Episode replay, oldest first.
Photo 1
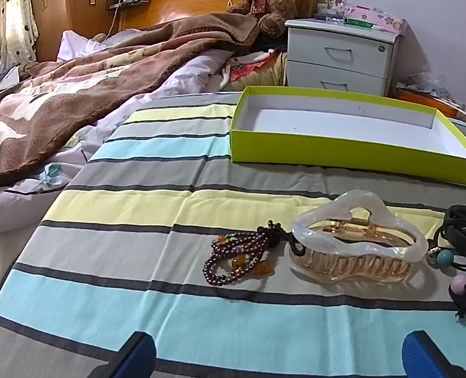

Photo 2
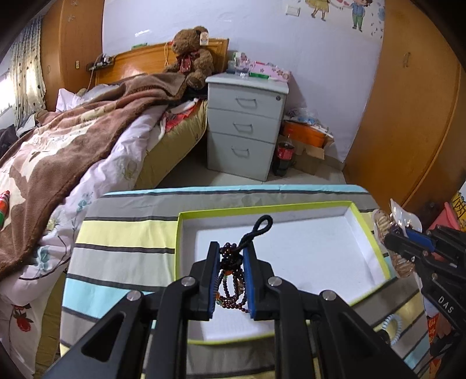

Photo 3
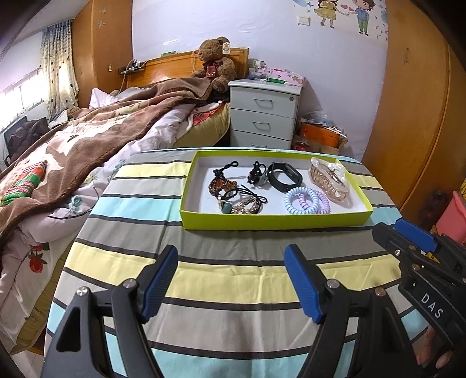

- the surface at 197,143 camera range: 0.851 metres.
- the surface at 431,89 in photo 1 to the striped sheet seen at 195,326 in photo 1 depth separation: 0.941 metres.
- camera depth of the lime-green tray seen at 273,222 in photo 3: 0.210 metres.
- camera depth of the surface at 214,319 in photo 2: 0.159 metres.
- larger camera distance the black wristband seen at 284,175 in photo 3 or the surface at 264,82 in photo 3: The surface at 264,82 in photo 3.
